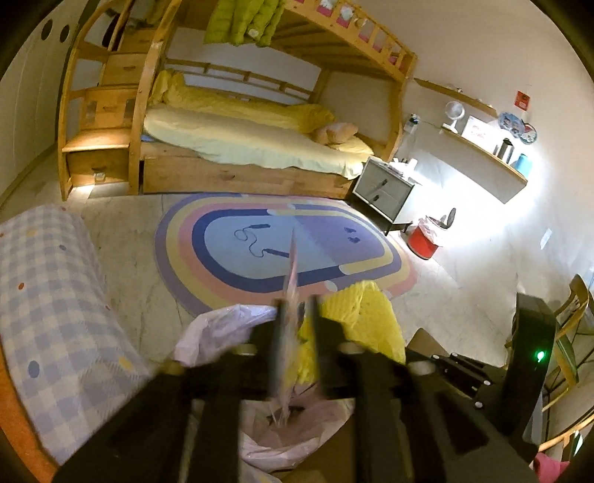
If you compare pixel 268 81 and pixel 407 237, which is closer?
pixel 407 237

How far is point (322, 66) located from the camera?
2151mm

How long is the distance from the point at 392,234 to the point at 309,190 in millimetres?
718

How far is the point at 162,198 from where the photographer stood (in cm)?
100.5

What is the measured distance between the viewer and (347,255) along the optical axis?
1174 millimetres

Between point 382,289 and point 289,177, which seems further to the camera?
point 289,177

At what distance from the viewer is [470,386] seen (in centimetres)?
13.1

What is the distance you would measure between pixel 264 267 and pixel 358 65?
2127 mm

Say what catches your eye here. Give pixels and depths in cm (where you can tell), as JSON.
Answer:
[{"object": "pink header card", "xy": [291, 282]}, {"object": "checked cloth", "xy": [52, 297]}, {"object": "striped oval rug", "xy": [282, 245], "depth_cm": 104.1}, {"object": "yellow net", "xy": [360, 316]}, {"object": "pink bag", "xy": [222, 327], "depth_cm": 35.4}]

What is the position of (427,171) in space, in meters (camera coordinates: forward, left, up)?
(1.551, -1.064, 0.642)

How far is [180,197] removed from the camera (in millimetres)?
1069

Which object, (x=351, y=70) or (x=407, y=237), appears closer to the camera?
(x=407, y=237)

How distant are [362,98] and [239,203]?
181.6 cm

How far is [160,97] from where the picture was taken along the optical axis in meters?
1.22

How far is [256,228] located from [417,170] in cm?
142.7

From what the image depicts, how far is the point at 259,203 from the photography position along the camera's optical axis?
1.28 meters

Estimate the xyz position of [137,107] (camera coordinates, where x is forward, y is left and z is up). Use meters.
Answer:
(0.687, 0.716, 0.649)

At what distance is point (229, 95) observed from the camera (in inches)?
77.95
